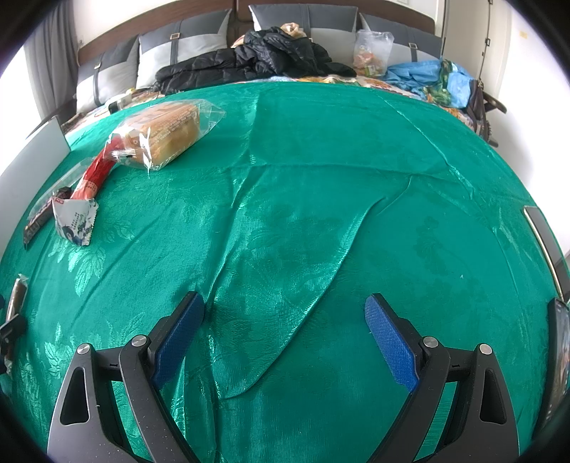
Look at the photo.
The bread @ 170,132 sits 18.0 cm from the camera.
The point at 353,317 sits 11.1 cm from the camera.
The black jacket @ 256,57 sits 66.8 cm from the camera.
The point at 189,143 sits 21.1 cm from the camera.
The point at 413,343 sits 6.5 cm from the camera.
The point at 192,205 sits 16.3 cm from the camera.
